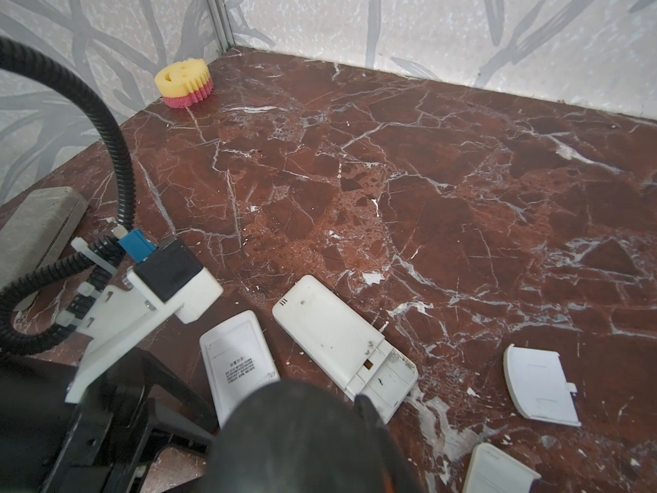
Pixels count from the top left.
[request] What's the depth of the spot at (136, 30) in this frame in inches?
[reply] 20.9 in.
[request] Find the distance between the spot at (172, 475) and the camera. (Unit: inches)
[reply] 8.0 in.
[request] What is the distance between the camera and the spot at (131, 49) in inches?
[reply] 21.0 in.
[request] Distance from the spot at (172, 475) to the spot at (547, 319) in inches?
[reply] 13.1 in.
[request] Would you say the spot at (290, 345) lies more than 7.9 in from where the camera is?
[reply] Yes.
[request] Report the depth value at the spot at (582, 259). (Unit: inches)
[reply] 11.4 in.
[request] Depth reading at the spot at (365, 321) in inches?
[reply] 9.7 in.
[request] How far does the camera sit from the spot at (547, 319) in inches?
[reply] 10.2 in.
